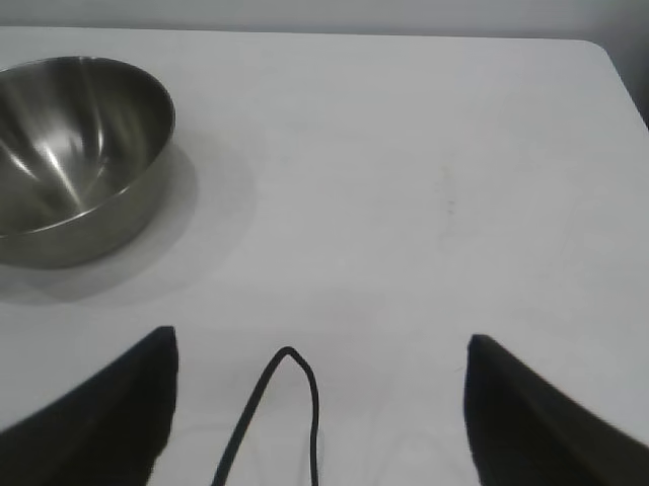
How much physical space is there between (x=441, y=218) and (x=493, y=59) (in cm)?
26.1

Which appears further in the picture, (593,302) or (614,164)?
(614,164)

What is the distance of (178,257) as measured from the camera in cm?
41.8

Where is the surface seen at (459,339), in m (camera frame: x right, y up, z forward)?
(0.092, -0.075, 0.363)

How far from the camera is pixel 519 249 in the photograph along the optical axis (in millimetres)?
414

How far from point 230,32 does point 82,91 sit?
253 millimetres

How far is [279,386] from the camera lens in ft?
1.133

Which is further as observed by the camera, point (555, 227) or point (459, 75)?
point (459, 75)

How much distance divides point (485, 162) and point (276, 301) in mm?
237

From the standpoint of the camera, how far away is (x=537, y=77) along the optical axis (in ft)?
1.869

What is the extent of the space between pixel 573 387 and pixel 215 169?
13.42 inches

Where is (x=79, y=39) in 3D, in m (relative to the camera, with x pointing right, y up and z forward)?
(-0.312, 0.242, 0.660)

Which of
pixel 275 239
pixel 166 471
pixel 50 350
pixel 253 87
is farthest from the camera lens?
pixel 253 87

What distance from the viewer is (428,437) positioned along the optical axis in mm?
320

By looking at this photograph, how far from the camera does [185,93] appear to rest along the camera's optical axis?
572 millimetres

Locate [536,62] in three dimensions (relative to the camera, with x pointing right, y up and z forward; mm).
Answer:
(235, 191, 589)

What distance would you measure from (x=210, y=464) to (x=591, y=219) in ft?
1.134

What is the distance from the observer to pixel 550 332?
0.365 m

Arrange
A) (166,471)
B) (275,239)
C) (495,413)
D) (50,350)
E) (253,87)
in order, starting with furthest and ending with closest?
(253,87) → (275,239) → (50,350) → (166,471) → (495,413)

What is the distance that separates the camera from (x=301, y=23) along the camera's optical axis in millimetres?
689

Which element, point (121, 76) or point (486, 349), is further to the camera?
point (121, 76)

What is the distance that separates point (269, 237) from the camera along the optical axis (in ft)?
1.411

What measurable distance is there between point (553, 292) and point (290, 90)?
341mm
